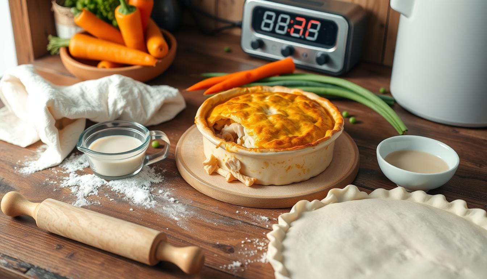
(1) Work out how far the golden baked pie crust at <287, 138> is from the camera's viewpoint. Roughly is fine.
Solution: 42 inches.
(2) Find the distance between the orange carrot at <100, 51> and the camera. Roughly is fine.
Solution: 52 inches.
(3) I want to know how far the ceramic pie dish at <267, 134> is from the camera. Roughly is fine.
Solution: 42 inches.
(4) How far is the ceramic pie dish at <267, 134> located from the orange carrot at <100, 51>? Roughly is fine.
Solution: 16 inches.
